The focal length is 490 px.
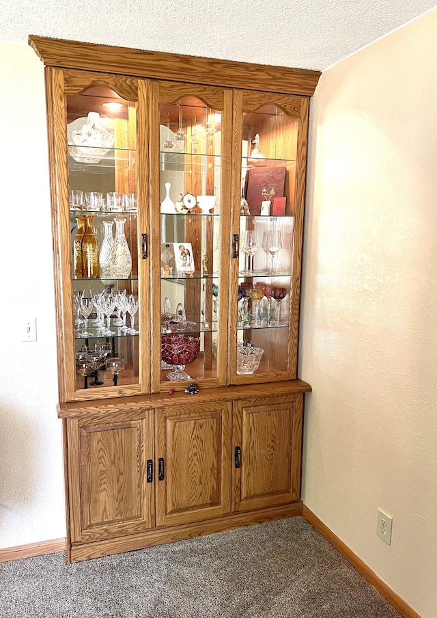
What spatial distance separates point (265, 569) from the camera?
2.35 m

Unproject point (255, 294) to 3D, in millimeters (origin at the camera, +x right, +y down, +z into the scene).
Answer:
(199, -76, 2701)

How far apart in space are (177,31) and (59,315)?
4.31 ft

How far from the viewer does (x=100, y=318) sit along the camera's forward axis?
95.2 inches

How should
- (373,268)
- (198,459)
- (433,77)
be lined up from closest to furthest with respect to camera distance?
(433,77)
(373,268)
(198,459)

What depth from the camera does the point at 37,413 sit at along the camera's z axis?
94.5 inches

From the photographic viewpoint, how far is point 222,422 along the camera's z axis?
8.43 feet

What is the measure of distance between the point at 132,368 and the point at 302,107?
159 centimetres

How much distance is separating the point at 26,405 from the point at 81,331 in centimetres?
44

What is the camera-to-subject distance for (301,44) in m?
2.13

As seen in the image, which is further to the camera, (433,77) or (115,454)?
(115,454)

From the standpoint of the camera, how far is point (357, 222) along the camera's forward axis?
226cm

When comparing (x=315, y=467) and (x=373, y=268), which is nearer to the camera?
(x=373, y=268)

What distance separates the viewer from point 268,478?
8.89 feet

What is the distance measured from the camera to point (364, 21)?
75.2 inches

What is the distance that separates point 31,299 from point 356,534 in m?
1.89

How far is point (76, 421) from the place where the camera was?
7.53 feet

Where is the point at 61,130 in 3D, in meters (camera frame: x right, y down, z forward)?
(-0.69, -0.78, 2.18)

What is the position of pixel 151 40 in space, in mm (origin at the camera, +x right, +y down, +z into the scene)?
(-285, -1134, 2094)

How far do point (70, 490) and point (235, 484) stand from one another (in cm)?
85

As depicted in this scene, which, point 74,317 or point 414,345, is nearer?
point 414,345

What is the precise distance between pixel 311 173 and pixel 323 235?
14.0 inches

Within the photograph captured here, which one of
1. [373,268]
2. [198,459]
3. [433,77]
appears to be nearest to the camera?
[433,77]
